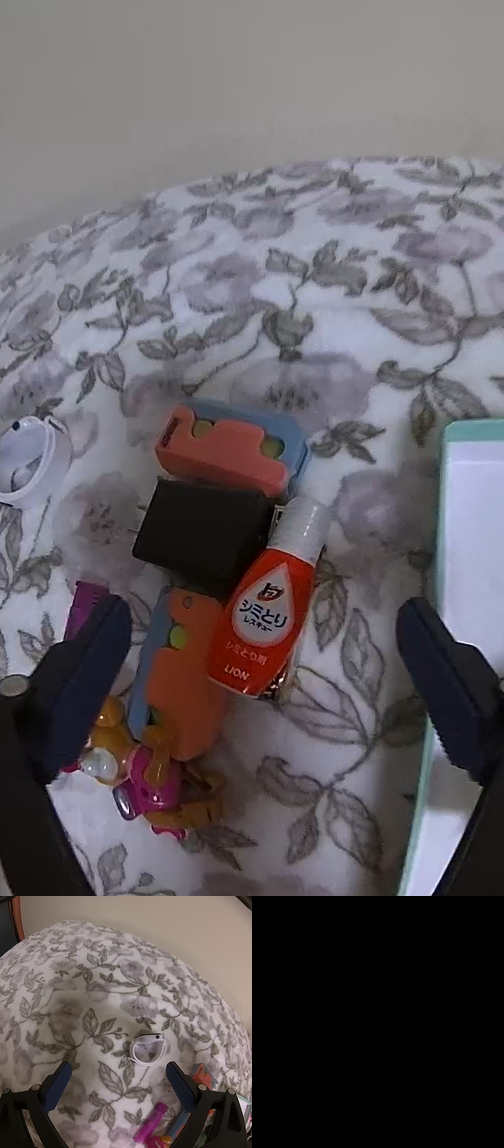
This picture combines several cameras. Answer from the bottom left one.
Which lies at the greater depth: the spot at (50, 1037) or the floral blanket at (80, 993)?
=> The floral blanket at (80, 993)
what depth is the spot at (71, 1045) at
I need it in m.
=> 0.168m
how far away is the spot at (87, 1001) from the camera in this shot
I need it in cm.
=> 20.5cm
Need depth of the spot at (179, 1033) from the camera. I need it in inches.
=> 8.6in
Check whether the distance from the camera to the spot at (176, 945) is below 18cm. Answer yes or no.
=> No
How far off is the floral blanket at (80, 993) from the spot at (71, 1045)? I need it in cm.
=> 10.0cm
